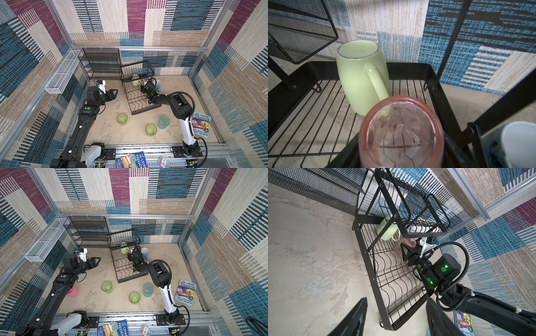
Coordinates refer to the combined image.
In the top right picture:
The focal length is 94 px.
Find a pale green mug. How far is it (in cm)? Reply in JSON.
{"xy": [357, 81], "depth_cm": 13.0}
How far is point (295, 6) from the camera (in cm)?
26.2
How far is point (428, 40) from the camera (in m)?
0.252
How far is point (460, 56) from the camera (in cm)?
25.4
